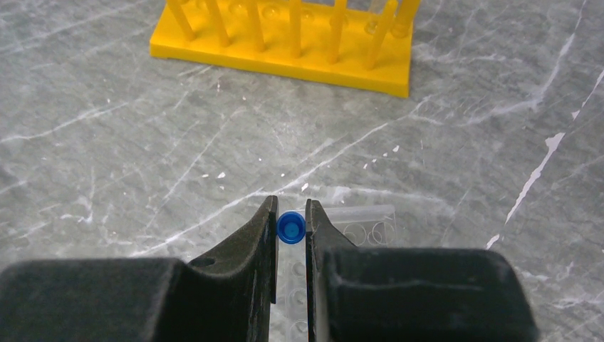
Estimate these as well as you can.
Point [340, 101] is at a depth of 27.1 centimeters.
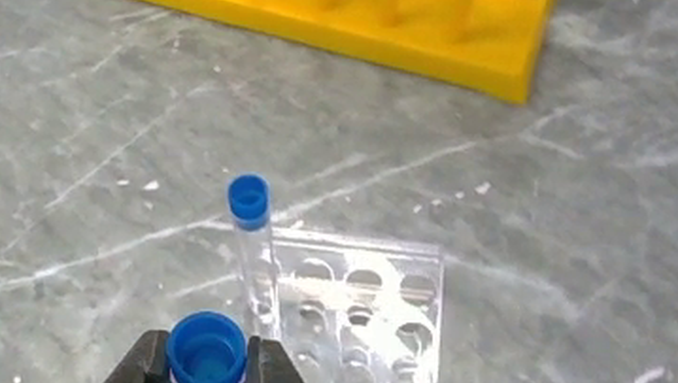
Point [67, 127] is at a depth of 37.5 centimeters.
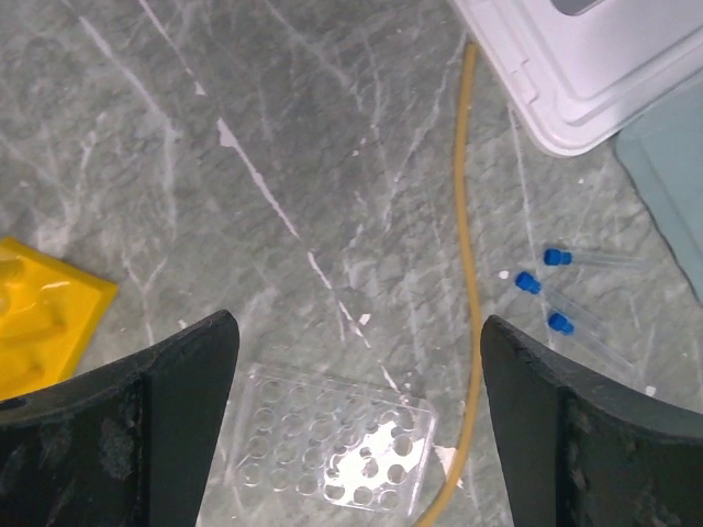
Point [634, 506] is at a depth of 6.0 centimeters.
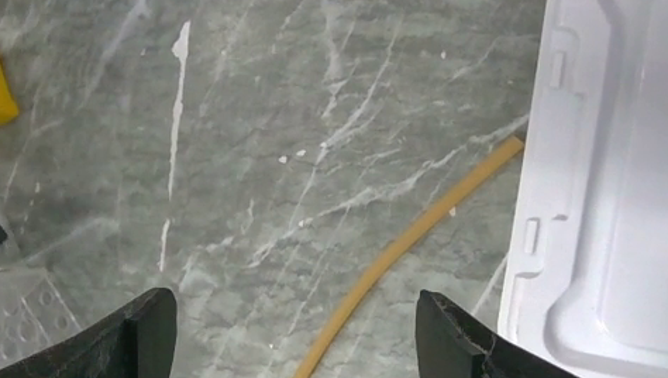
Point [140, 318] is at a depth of 12.0 centimeters.
